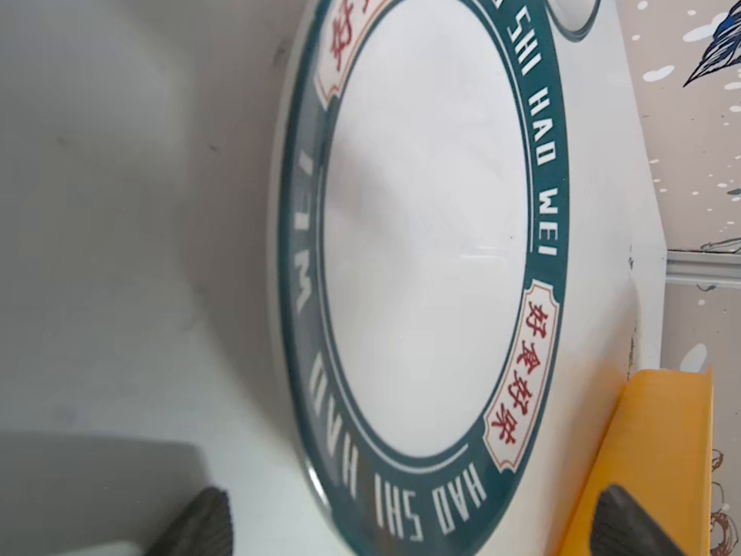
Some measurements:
| the lettered plate at (x=418, y=234) offset left or right of the jaws | right 0.3 centimeters |
| TCP approach offset of the lettered plate at (x=418, y=234) | 6.8 centimeters |
